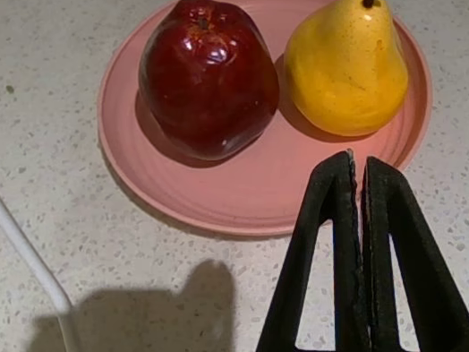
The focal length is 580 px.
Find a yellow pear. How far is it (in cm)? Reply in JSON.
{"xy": [346, 70], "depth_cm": 31.5}
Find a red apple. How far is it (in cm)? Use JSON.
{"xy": [207, 76], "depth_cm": 28.2}
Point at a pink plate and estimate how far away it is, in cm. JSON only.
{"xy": [234, 197], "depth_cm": 33.2}
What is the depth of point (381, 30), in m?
0.308
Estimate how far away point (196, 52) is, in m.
0.280
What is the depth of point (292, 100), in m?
0.360
